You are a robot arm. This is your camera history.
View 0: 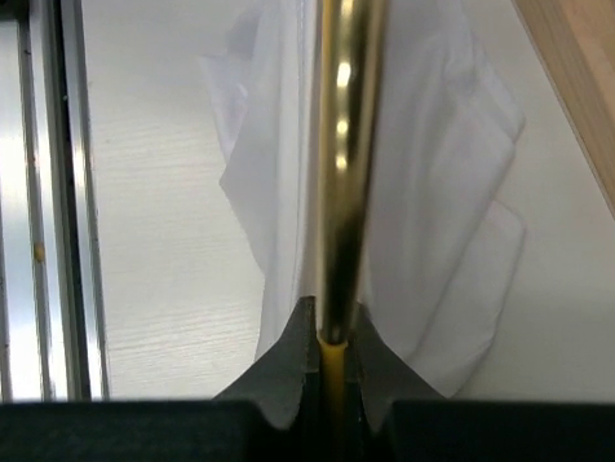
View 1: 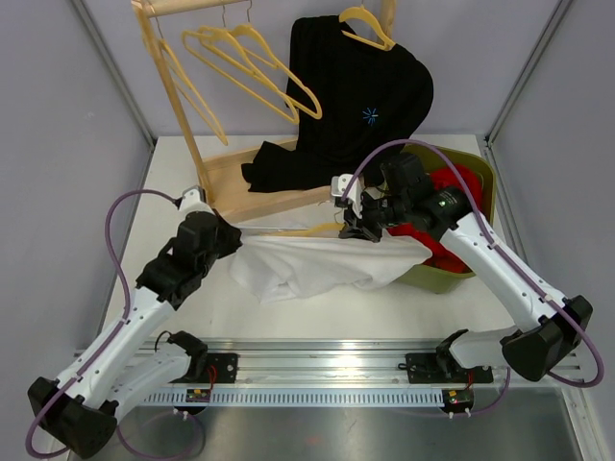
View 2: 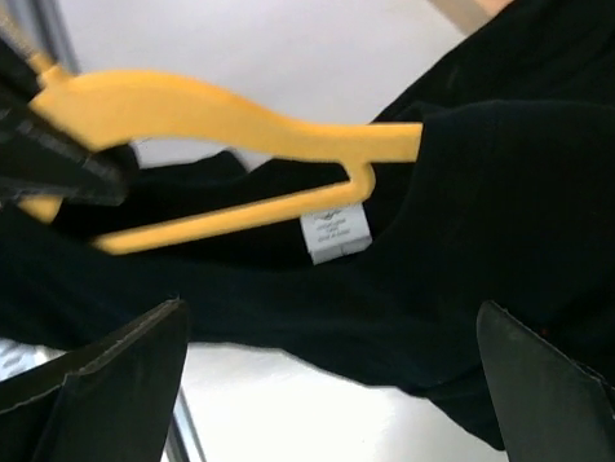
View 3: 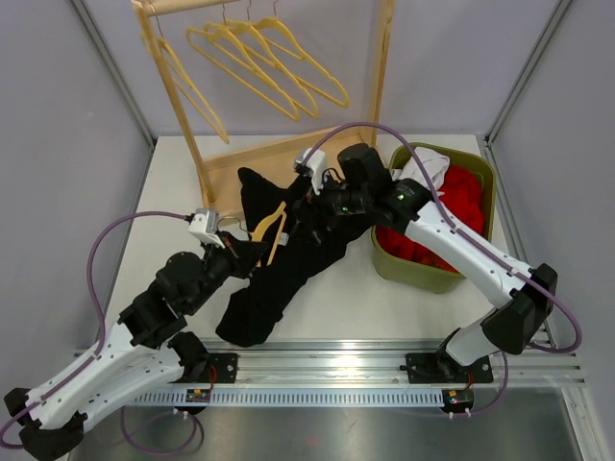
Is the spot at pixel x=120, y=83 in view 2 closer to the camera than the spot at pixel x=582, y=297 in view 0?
yes
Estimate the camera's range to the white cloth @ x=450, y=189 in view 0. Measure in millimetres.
405 millimetres
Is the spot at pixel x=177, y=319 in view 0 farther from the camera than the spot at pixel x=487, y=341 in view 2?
yes
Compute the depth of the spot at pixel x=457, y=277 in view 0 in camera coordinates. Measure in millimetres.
397 millimetres
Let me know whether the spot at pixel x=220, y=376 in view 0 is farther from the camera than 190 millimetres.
yes
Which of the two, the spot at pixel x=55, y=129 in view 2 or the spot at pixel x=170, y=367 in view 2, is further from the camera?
the spot at pixel x=55, y=129 in view 2
